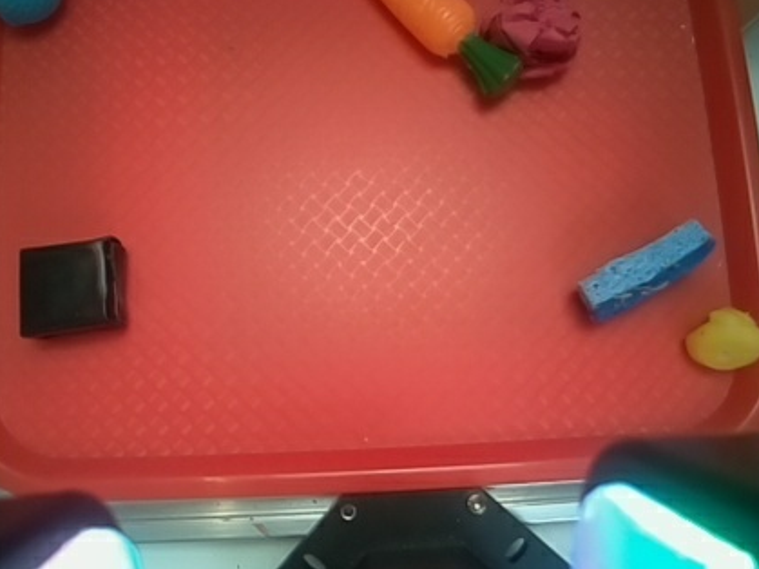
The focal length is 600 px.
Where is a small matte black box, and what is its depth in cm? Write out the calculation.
Position in the image: (71, 287)
Edge pixels: (20, 288), (124, 288)
Span in pixels = 124 - 20 = 104 px
True span ~ 4.8 cm
Depth = focal length * true span / span in pixels = 600 * 4.8 / 104 = 27.7 cm
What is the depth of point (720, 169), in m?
0.290
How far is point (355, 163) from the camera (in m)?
0.292
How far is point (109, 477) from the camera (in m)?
0.267
